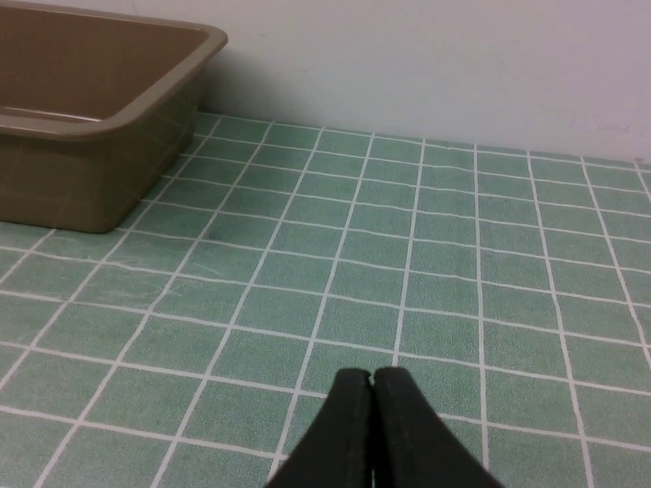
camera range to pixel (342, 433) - 8.2 cm.
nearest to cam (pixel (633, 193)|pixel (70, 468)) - Pixel (70, 468).
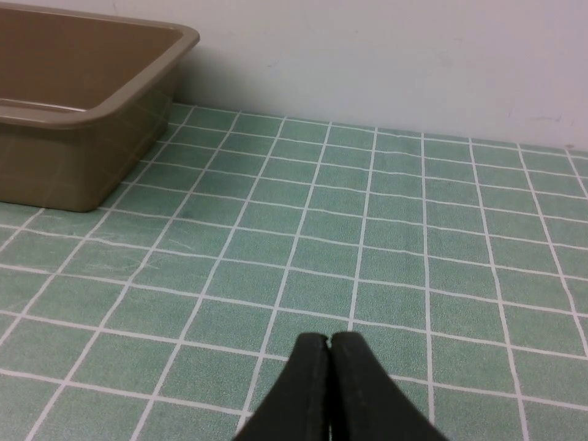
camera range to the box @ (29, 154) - 37.9 cm.
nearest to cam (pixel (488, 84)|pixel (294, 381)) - Pixel (294, 381).
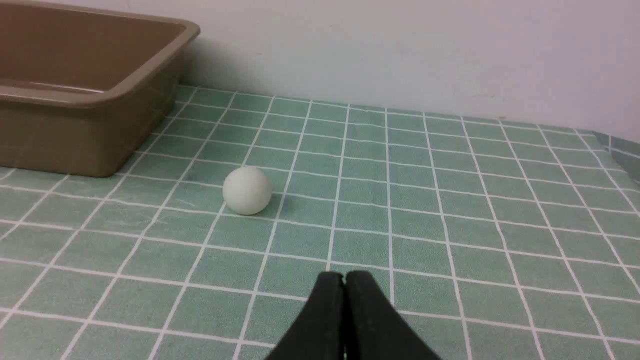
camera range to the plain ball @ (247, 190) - 36.3 cm.
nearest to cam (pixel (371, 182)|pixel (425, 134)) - Pixel (371, 182).
